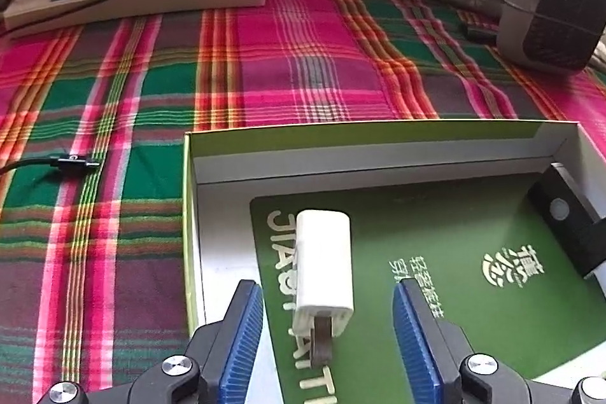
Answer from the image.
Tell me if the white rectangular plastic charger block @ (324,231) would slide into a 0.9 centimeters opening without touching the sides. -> No.
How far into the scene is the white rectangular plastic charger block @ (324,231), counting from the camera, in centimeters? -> 14.4 centimeters.
